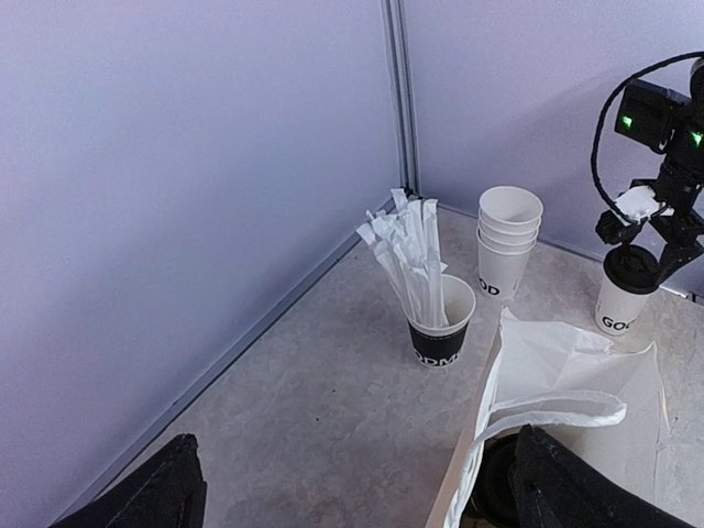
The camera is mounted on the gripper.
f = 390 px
> Which of the black lid at pixel column 501, row 484 and the surface at column 286, row 488 is at the front, depth-wise?
black lid at pixel column 501, row 484
> Which of the surface at column 221, row 376 and the surface at column 124, row 332 is at the front, depth-wise?
surface at column 124, row 332
> Which of the surface at column 389, row 130 and the surface at column 506, row 440 is at the front, depth-wise?
surface at column 506, row 440
> Which of the surface at column 332, row 292 and the surface at column 245, row 135 is at the front, depth-wise?
surface at column 245, row 135
> In three-dimensional space, how far apart are the black lid at pixel column 501, row 484 and the surface at column 221, row 376? Use cm. Just the number.
42.2
> How far is the surface at column 245, row 135 to the surface at column 389, row 130? Use cm. Just the number.
35.8
> Give an estimate of the distance between the surface at column 332, row 292 and the surface at column 506, row 440. Use cm. Just the number.
39.8
